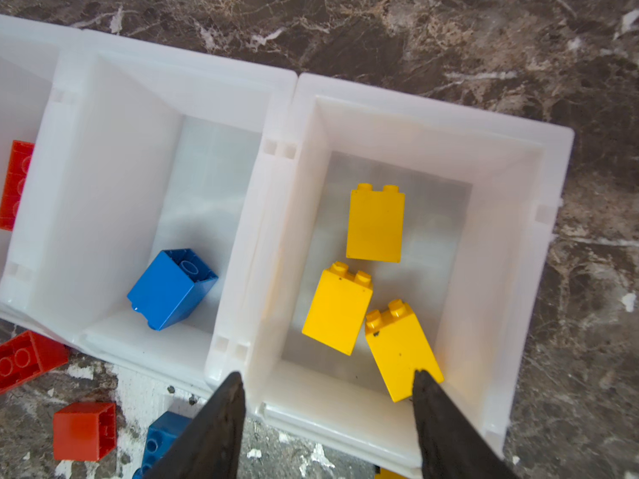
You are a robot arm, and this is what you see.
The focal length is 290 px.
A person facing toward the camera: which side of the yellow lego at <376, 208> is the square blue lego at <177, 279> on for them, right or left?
right
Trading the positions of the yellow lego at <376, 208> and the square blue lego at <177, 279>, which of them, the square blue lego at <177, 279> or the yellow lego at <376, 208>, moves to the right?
the square blue lego
